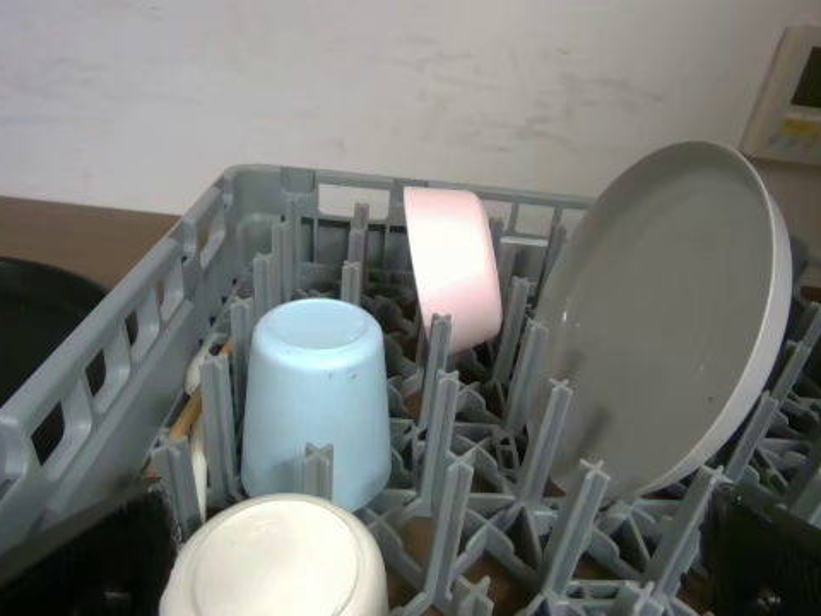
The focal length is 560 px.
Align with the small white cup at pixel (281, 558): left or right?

Left

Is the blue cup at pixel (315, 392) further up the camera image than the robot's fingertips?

Yes

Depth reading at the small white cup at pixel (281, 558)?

14.6 cm

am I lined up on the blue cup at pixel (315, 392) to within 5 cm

No

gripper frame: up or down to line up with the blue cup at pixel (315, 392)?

Down

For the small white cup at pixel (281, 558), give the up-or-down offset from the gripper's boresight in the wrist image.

Down by 5.0 cm

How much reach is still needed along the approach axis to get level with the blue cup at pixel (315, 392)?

12.1 cm

